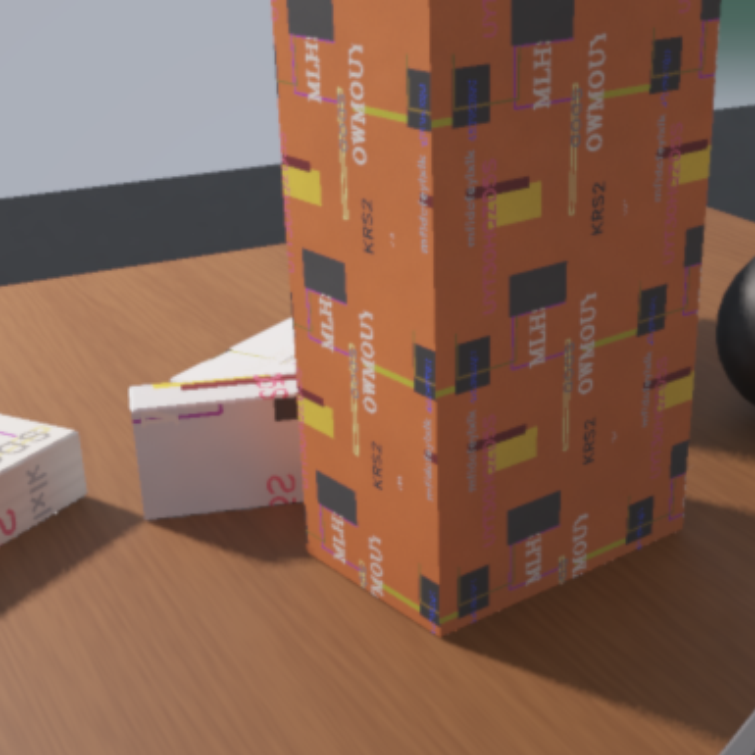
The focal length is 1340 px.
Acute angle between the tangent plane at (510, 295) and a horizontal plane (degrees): 90
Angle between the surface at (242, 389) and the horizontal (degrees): 1
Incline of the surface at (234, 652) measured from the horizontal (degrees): 0
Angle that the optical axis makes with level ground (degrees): 21
